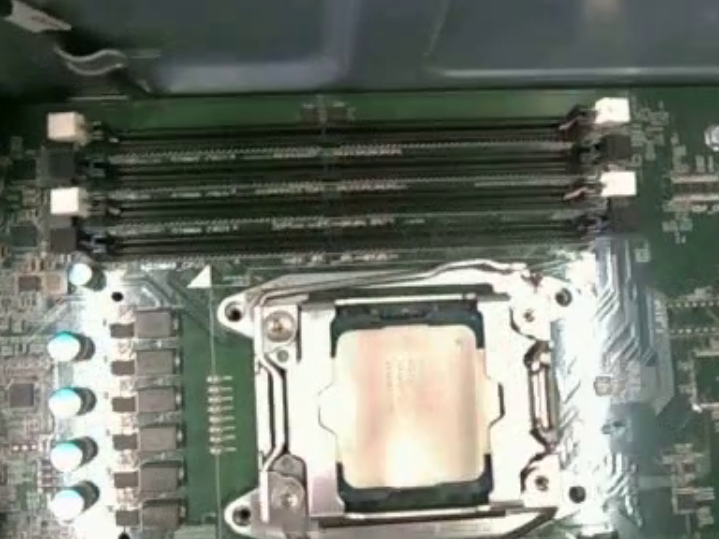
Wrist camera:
**Distance of the spot at <81, 362> from the lens? A rough figure will do.**
20 centimetres

**Distance of the spot at <64, 268> from the lens? A rough figure will do.**
20 centimetres

**Distance of the spot at <472, 468> from the lens? A rough figure will do.**
20 centimetres

**Distance of the spot at <306, 62> from the lens? A rough figure will do.**
21 centimetres

**Distance of the spot at <132, 457> from the lens? A rough figure will do.**
20 centimetres

**Distance of the spot at <506, 521> from the lens? A rough figure will do.**
20 centimetres

